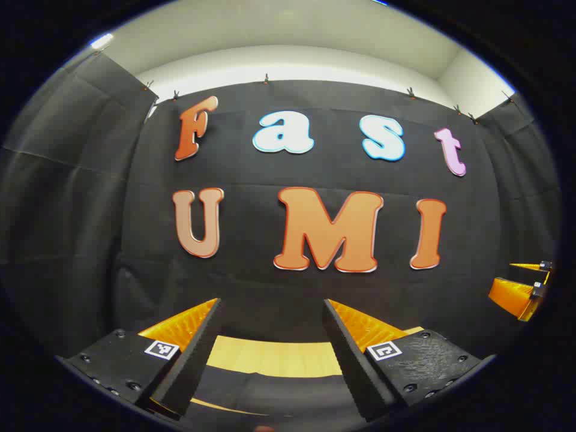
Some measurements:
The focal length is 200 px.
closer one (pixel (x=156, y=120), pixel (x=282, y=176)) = Pixel (x=282, y=176)
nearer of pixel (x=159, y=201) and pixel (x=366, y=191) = Pixel (x=366, y=191)
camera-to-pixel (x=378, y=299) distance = 24.0 inches
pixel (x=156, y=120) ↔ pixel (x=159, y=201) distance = 23.0 inches
